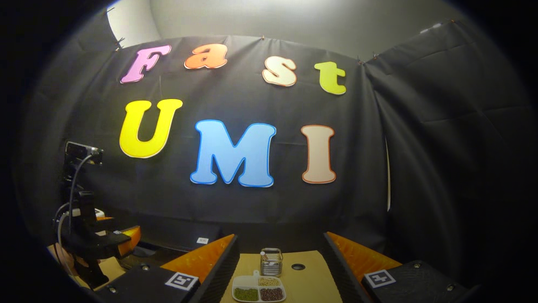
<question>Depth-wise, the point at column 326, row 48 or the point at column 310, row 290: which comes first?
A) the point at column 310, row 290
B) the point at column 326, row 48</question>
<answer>A</answer>
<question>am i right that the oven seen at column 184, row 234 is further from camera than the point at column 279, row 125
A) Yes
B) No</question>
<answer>B</answer>
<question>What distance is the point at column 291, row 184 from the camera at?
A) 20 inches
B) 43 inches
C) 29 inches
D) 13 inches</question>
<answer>C</answer>
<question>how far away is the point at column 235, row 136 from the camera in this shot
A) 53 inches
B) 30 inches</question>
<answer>B</answer>
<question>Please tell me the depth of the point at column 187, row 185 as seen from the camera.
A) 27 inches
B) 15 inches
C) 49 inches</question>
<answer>A</answer>
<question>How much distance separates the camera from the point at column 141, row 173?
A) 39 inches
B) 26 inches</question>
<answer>B</answer>
